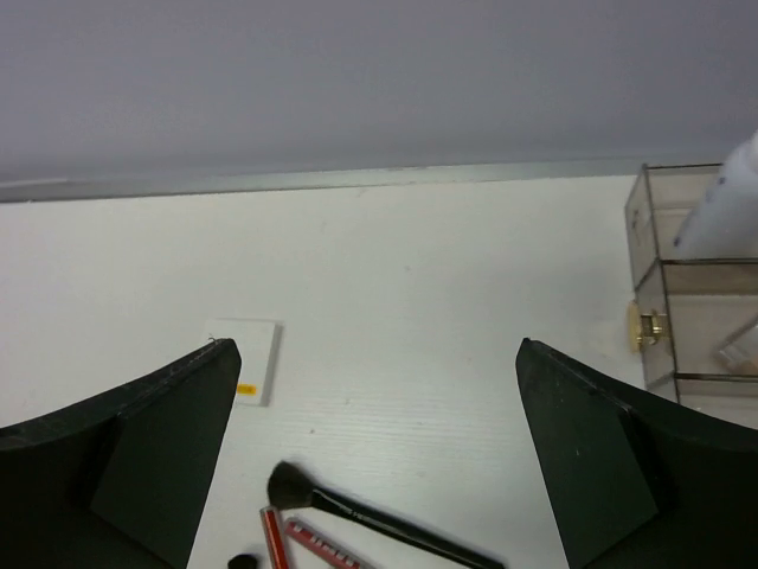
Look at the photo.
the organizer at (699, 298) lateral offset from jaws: 10 inches right
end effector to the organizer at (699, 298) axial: 6 inches
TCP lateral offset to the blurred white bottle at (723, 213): 9 inches right
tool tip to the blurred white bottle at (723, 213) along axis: 6 inches
